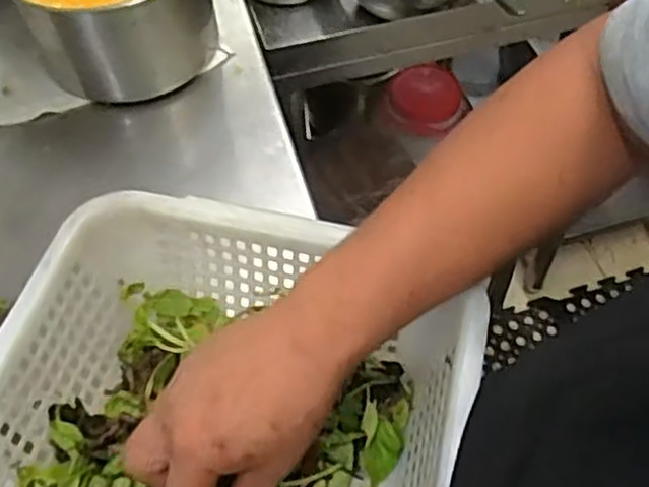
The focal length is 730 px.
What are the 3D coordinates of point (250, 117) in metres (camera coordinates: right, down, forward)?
(-0.066, -0.116, 0.660)

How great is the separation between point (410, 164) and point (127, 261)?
0.748 m

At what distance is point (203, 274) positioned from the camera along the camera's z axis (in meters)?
0.511

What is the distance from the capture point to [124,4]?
56.7cm

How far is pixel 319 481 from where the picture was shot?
1.551 ft

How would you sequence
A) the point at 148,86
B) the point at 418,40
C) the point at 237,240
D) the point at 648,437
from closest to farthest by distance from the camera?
the point at 648,437 → the point at 237,240 → the point at 148,86 → the point at 418,40

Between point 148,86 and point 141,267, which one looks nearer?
point 141,267

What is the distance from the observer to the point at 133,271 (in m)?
0.508

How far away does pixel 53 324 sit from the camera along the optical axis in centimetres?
46.1

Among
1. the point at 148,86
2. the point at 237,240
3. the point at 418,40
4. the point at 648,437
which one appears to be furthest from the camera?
the point at 418,40

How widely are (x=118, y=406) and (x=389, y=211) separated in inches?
9.08

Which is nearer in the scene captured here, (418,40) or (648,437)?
(648,437)

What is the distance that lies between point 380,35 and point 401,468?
1.404 feet

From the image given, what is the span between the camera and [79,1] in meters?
0.569

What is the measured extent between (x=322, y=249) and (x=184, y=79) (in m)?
0.291

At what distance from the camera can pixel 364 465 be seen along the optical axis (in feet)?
1.568

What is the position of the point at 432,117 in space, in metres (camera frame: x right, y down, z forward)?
(0.195, -0.230, 1.295)

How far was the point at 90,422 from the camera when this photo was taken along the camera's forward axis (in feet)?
1.566

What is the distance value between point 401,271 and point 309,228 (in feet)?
0.308

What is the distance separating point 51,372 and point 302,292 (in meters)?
0.169

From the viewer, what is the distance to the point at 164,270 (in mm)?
511

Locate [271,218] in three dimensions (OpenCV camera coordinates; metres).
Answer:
(-0.033, -0.018, 0.470)
